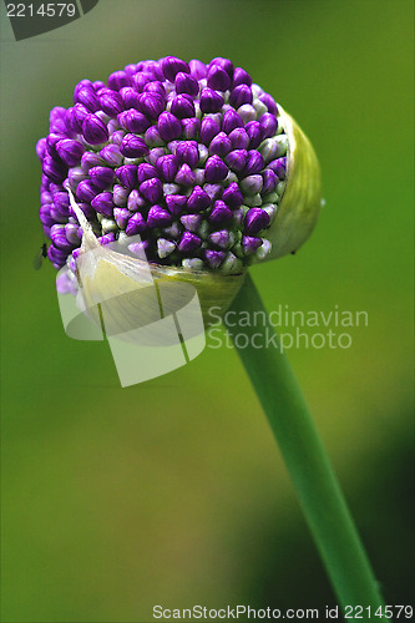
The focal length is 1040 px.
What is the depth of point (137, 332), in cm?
19.3
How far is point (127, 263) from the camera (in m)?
0.18
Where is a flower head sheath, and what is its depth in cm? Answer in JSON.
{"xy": [177, 168], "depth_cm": 18.2}
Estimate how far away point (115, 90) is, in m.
0.19
